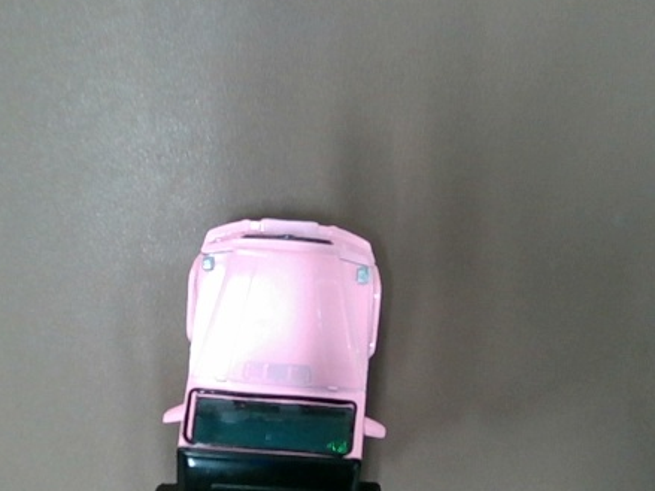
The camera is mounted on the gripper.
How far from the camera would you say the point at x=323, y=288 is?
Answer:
About 13.9 centimeters
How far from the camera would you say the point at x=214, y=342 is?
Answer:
About 13.6 centimeters
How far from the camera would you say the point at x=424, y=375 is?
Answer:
About 17.5 centimeters
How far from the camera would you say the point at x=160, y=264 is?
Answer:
About 16.9 centimeters
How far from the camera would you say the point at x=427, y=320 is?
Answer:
About 17.3 centimeters
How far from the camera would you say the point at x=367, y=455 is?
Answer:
About 17.8 centimeters
